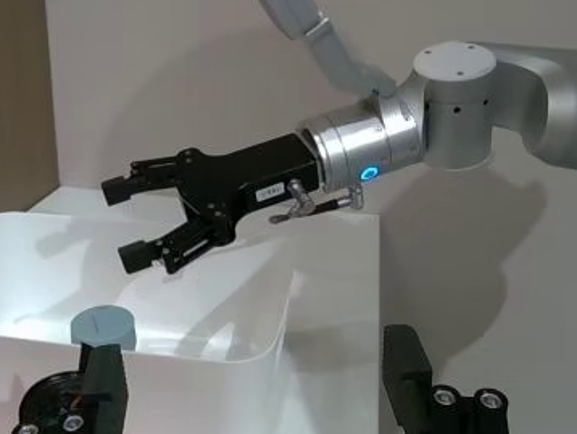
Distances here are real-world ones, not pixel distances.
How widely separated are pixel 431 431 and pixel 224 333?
464 millimetres

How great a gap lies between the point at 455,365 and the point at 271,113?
0.470 m

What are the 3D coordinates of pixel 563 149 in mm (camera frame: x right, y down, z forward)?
(176, -45, 424)

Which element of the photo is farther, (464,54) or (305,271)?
(305,271)

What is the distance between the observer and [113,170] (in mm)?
941

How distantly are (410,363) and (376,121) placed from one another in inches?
11.53

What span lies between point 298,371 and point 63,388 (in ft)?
1.051

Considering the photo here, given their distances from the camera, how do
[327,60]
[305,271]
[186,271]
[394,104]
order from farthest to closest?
1. [305,271]
2. [186,271]
3. [394,104]
4. [327,60]

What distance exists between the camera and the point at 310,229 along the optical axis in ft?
2.861

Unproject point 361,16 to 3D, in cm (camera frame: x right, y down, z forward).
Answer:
(9.5, -25.9, 81.2)

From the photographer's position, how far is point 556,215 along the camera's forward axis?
0.894 m

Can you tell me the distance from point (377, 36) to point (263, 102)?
6.96 inches

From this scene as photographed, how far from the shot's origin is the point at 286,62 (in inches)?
33.31

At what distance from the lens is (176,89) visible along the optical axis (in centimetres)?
87.9

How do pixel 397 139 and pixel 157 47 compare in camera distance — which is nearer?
pixel 397 139

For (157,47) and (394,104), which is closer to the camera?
(394,104)

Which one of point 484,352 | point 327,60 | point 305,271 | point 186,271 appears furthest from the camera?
point 484,352

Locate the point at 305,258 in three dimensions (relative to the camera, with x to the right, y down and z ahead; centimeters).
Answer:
(1.9, 5.0, 79.0)

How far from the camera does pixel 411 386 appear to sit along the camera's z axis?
0.560 feet

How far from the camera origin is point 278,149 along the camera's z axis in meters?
0.457

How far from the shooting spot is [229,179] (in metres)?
0.437

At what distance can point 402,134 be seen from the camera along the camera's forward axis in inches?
17.61

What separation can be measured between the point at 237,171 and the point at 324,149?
0.204 feet
